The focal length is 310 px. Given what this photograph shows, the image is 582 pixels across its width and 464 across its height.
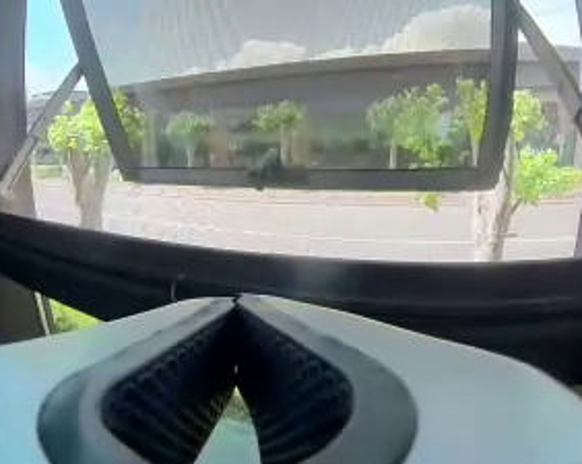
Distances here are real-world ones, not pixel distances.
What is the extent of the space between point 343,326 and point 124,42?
620 mm

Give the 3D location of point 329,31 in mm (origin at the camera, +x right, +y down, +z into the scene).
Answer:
(68, -297, 412)

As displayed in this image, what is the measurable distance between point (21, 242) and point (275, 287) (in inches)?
15.09

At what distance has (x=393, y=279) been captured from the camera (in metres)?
0.276

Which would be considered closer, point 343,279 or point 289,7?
point 343,279

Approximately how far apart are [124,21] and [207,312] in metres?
0.590

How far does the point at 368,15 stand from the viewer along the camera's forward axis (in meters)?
0.385

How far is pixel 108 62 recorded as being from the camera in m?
0.499

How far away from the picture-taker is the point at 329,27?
0.408 m

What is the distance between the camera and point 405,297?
0.880 feet

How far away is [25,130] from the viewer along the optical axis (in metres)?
0.425

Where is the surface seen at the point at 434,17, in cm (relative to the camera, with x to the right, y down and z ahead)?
(22.2, -29.3, 37.1)

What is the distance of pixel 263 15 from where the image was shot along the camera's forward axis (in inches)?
15.98

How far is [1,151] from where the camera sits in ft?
1.240

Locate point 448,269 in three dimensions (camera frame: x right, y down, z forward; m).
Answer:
(0.136, 0.036, 0.271)

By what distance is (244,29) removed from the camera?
1.399 feet

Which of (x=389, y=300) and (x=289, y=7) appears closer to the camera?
(x=389, y=300)

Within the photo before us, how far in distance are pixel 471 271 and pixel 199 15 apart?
51.4 centimetres

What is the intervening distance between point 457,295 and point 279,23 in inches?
16.92

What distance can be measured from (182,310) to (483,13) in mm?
516
